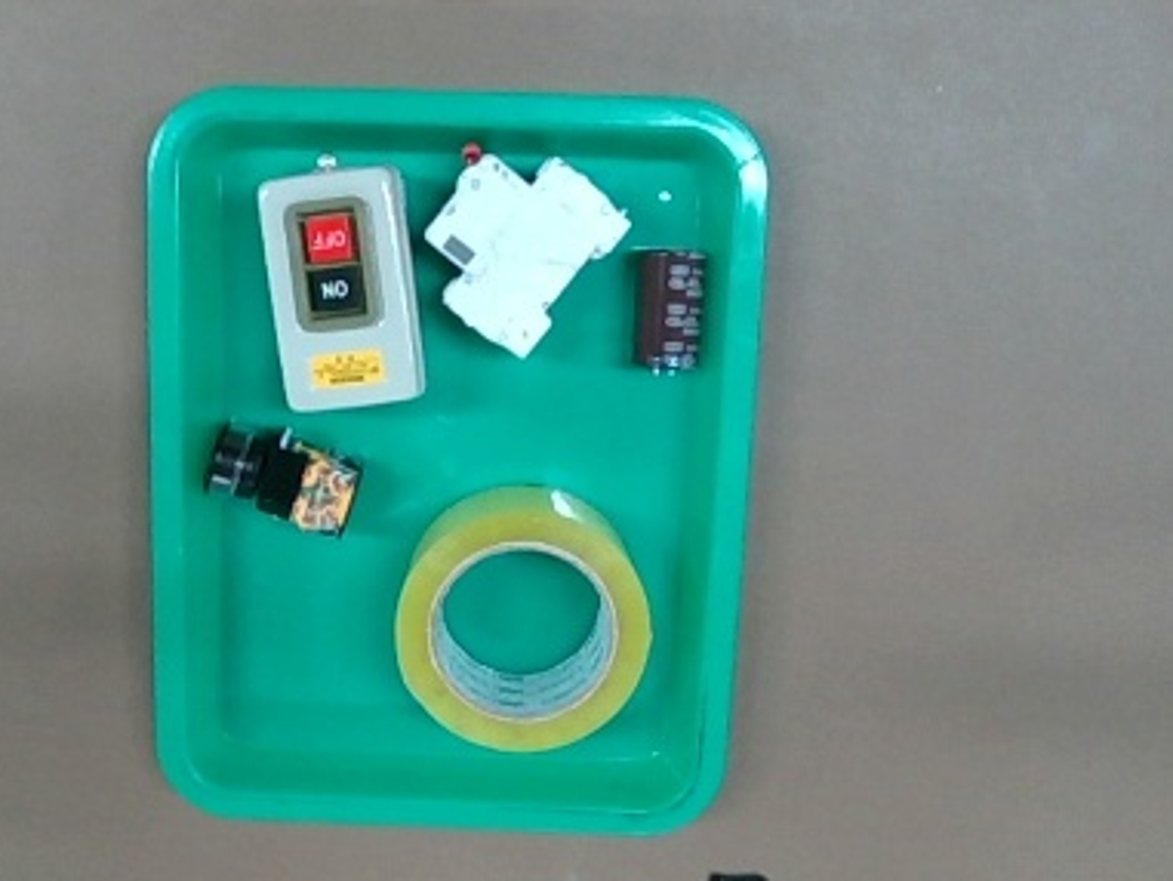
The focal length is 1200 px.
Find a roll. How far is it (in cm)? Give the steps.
Location: (558, 706)
Edges: (395, 619), (648, 619)
Apparent size = 648 - 395 = 253 px
Real size ≈ 10.9 cm
Distance = focal length × real size / apparent size = 1200 × 10.9 / 253 = 51.7 cm
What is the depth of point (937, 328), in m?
0.530
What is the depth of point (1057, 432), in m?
0.536
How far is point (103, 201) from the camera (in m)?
0.533
